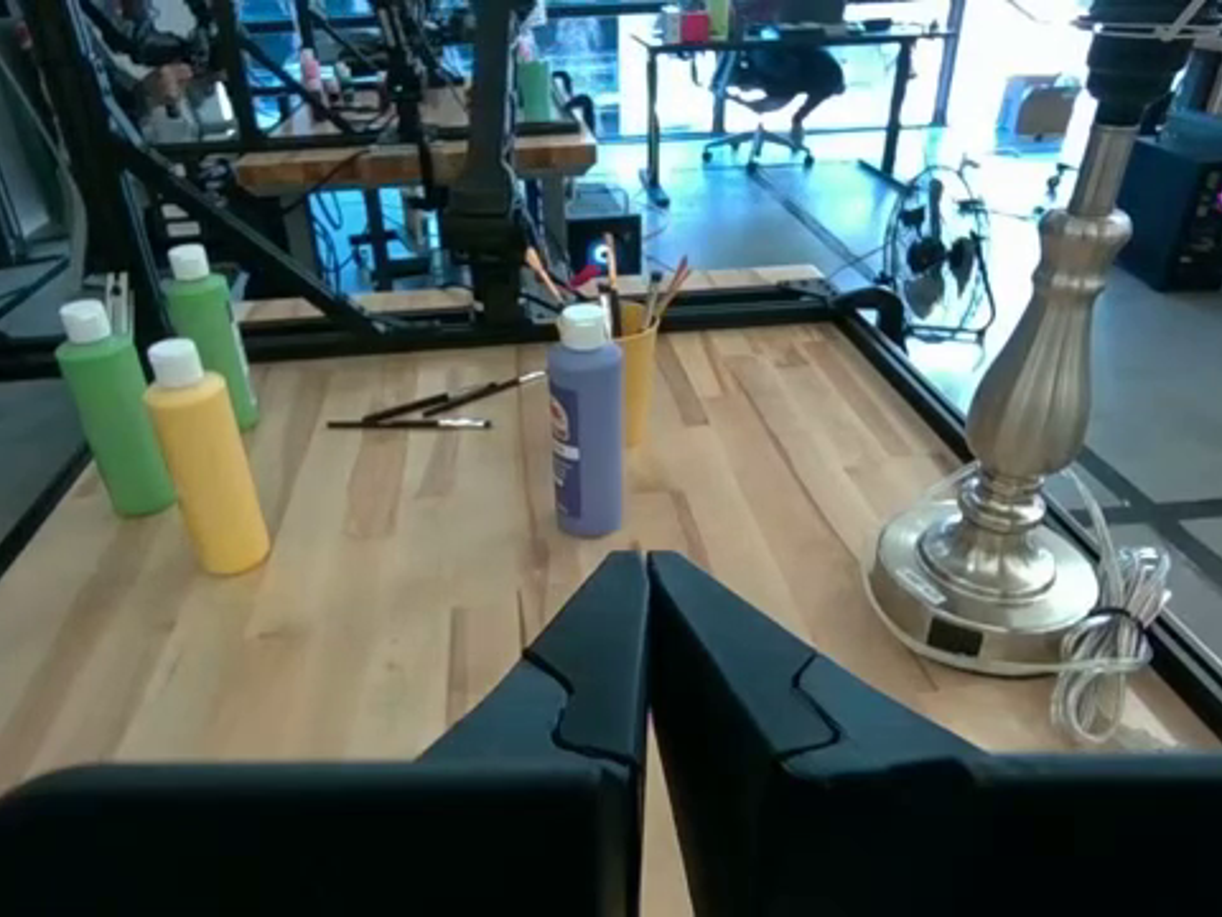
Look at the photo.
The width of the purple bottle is 4.6 cm.
